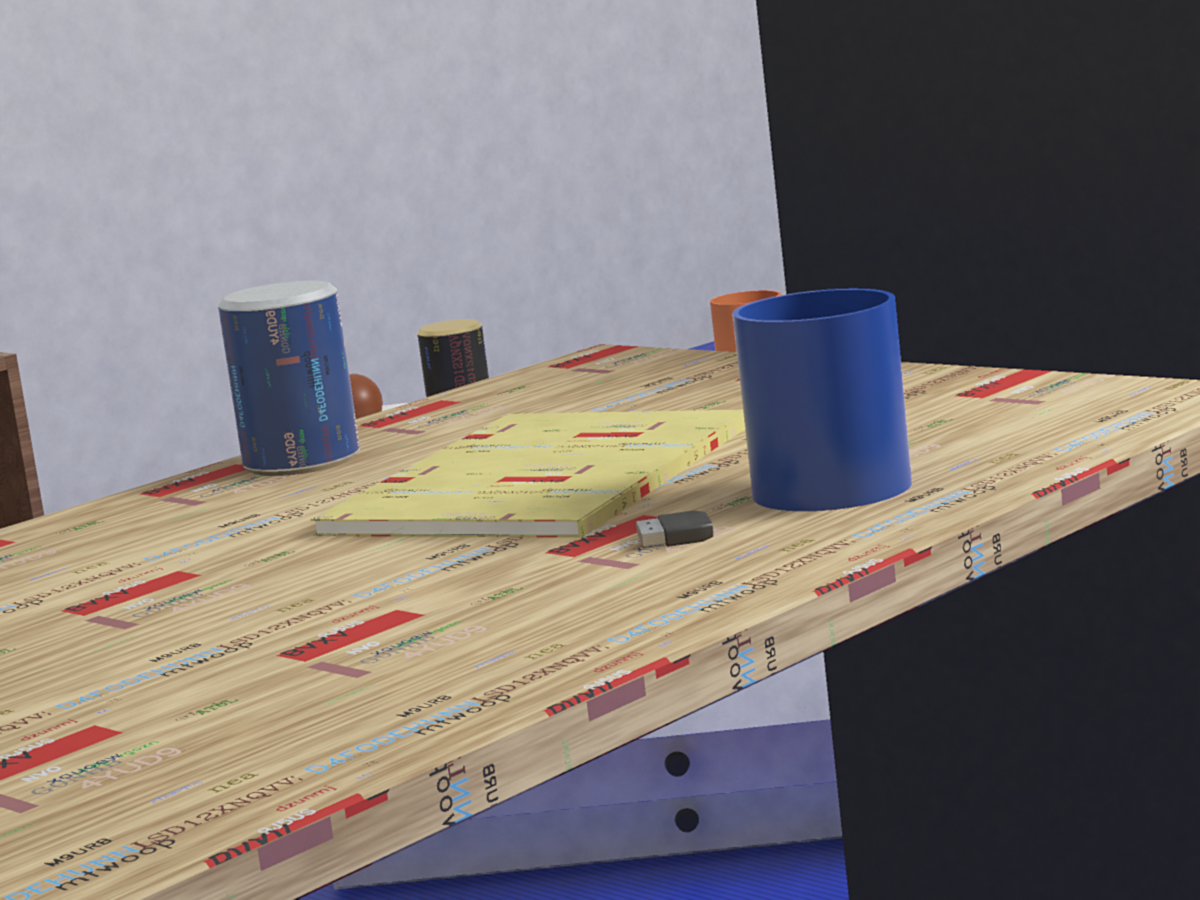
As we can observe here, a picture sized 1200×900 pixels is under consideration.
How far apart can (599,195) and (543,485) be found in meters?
4.263

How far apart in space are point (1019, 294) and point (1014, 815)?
42.5cm

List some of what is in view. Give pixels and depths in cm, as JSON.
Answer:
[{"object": "mug", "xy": [823, 399], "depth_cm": 130.4}, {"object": "plug", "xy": [675, 529], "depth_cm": 128.2}]

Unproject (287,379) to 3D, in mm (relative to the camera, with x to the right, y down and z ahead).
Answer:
(-191, -43, 1535)

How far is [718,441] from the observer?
1.490 metres

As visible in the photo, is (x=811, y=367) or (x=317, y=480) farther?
(x=317, y=480)

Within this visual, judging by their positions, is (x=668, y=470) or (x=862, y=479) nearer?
(x=862, y=479)

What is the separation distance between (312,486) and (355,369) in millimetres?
3703

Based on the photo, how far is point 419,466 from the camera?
4.886ft

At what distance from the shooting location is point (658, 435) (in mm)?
1494

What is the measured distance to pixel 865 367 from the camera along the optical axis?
4.284 feet

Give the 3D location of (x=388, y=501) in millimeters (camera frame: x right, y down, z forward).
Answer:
(-119, 29, 1412)

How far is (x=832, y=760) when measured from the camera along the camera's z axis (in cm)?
274.2

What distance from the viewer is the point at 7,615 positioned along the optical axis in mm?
1308

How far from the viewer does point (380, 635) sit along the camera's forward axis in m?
1.192

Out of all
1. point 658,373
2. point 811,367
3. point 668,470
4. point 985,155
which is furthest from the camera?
point 985,155

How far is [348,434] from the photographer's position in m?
1.564

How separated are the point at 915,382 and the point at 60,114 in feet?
11.008
